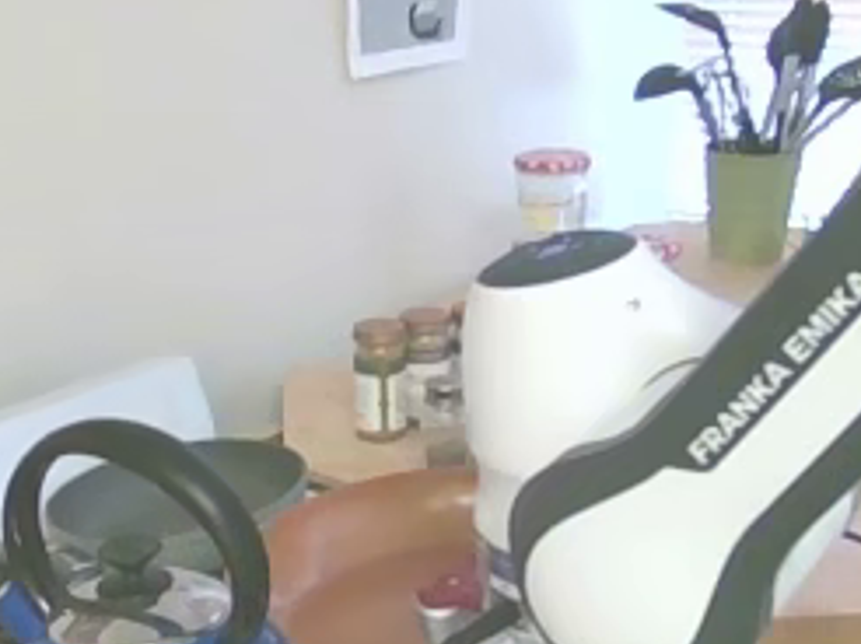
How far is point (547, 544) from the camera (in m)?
0.49
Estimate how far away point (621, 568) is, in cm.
47.1
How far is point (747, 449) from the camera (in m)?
0.44
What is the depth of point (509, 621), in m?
0.63
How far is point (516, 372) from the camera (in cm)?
57.3
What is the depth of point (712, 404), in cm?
43.8
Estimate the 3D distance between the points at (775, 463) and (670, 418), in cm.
3.7
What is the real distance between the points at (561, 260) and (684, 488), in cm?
14.5
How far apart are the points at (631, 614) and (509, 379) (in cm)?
13.7
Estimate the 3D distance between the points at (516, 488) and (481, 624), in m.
0.07
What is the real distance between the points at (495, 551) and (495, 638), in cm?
4.1
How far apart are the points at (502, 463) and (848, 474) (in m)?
0.19
